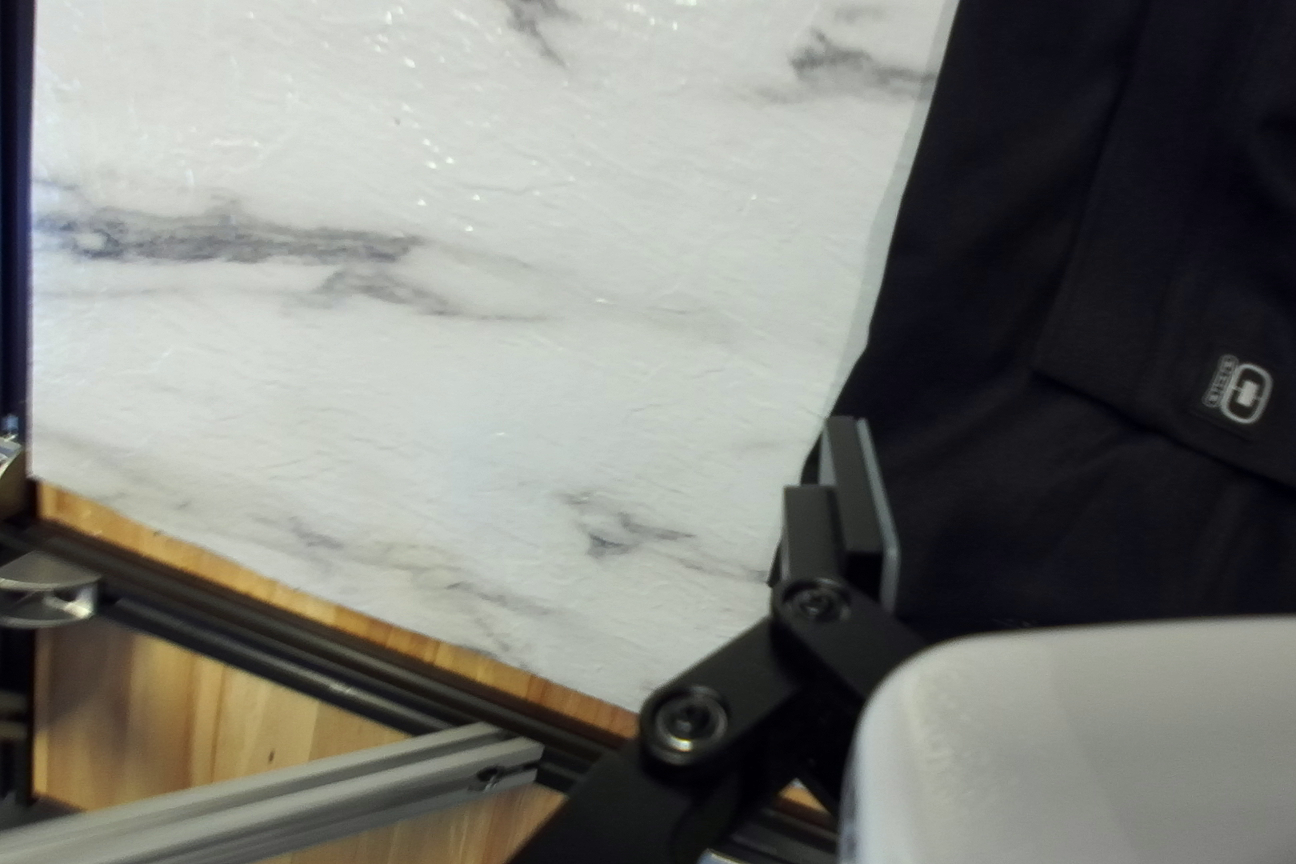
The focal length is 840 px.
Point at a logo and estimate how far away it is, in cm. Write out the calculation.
Pixel: (1246, 390)
Edge pixels: (1226, 418), (1252, 362)
Apparent span = √((1252 − 1226)² + (418 − 362)²) = 62 px
Physical span ≈ 1.7 cm
Distance = focal length × physical span ÷ apparent span = 840 × 1.7 ÷ 62 = 23.0 cm
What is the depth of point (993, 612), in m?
0.260
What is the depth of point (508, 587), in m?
0.321
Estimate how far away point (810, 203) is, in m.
0.257
